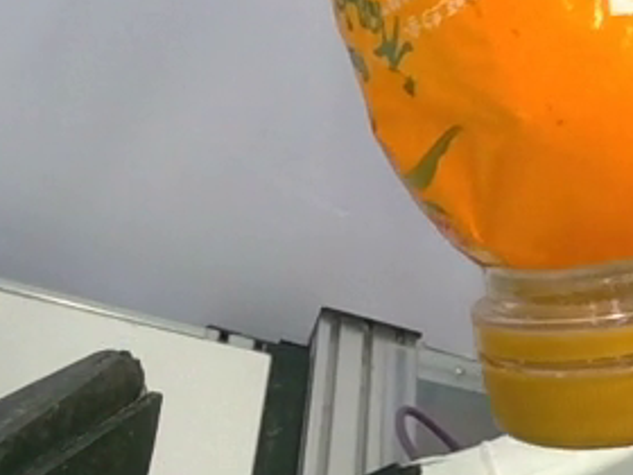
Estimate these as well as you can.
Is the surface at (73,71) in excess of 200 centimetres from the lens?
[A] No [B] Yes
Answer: A
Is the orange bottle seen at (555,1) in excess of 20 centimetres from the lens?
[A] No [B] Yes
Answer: A
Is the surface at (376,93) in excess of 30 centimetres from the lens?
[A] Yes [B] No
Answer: B
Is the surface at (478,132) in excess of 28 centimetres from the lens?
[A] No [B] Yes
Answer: A
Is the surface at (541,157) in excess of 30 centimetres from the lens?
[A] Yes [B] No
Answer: B
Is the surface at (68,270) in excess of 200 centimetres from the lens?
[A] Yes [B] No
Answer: B
